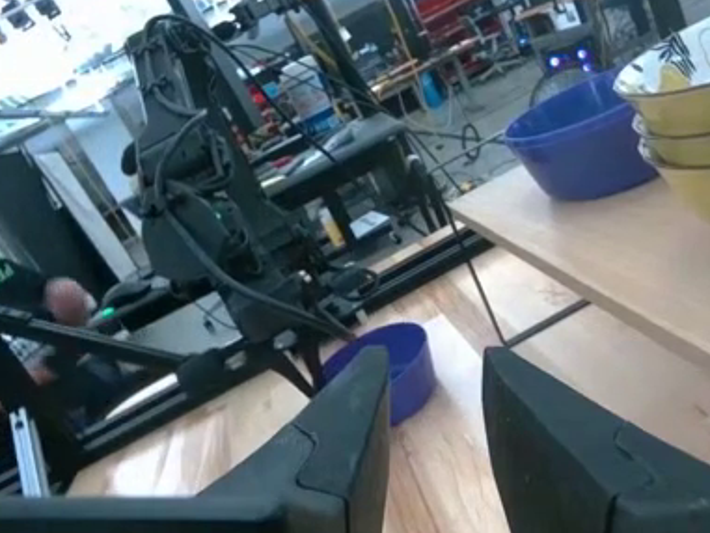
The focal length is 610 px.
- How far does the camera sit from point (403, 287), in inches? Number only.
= 31.8
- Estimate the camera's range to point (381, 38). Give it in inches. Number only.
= 156.5
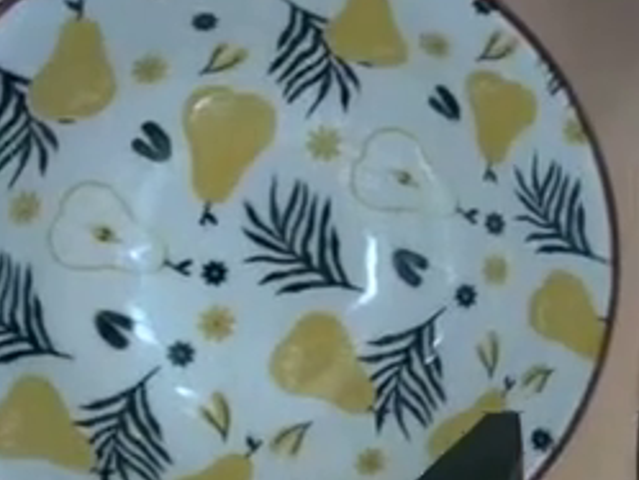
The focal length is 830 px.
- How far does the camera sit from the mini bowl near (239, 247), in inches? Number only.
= 7.9
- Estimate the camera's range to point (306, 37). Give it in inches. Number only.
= 7.1
